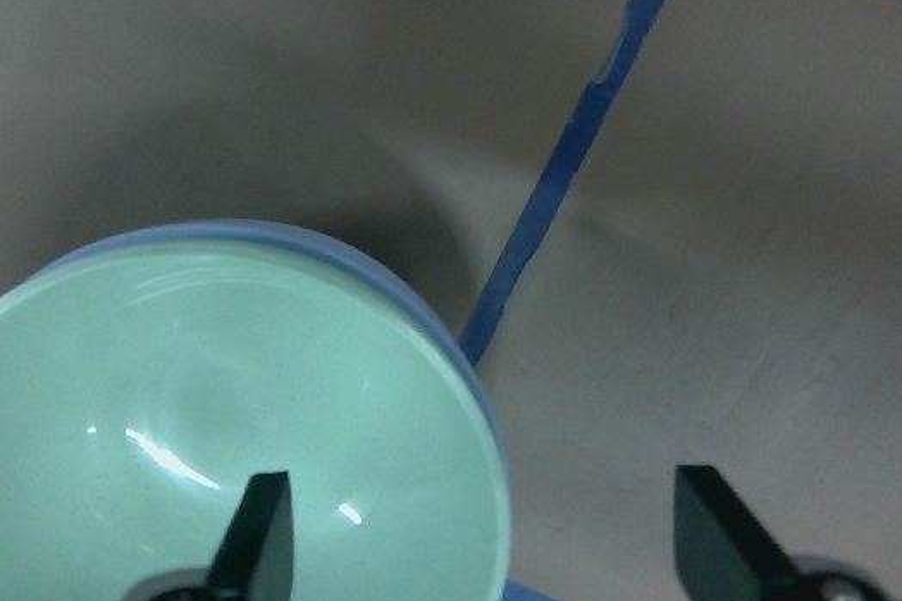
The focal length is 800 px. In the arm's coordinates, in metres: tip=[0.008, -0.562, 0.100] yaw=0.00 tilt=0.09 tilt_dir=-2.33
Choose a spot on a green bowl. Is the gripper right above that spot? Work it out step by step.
Green bowl: pixel (86, 434)
Going straight down, the gripper lands at: (478, 423)
Gap right in the image ≈ -0.122 m
Gap up in the image ≈ -0.025 m
Image right, in the arm's axes = (cos(yaw), sin(yaw)) = (cos(0.00), sin(0.00)) = (1.000, 0.000)
Image up, in the arm's axes = (-sin(yaw), cos(yaw)) = (0.000, 1.000)
Move = gap right × image right + gap up × image up = -0.122 × (1.000, 0.000) + (-0.025) × (0.000, 1.000) = (-0.122, -0.025) m
Target = tip + move = (0.008, -0.562) + (-0.122, -0.025) = (-0.114, -0.587) m
Length of the move = √((-0.122)² + (-0.025)²) = 0.125 m
Lined up (within 0.02 m)? 0.125 ≥ 0.02, so no
